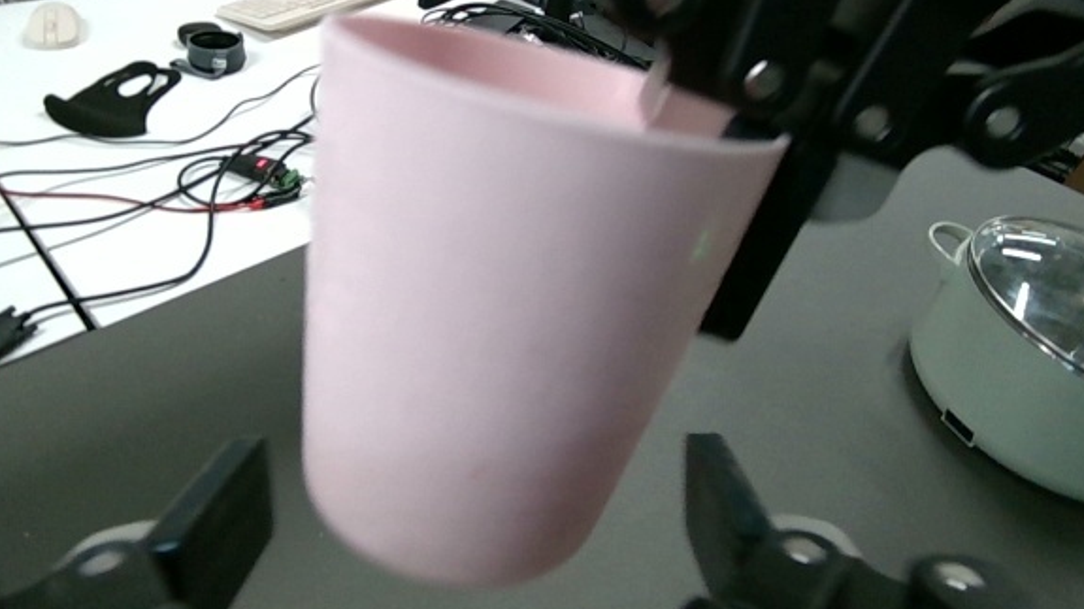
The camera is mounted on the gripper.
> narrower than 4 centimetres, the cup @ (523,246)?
No
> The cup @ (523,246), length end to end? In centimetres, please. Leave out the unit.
12.1
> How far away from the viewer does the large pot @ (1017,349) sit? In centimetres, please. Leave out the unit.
59.3
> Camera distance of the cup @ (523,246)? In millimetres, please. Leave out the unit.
117
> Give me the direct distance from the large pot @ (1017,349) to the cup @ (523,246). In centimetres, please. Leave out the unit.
63.3
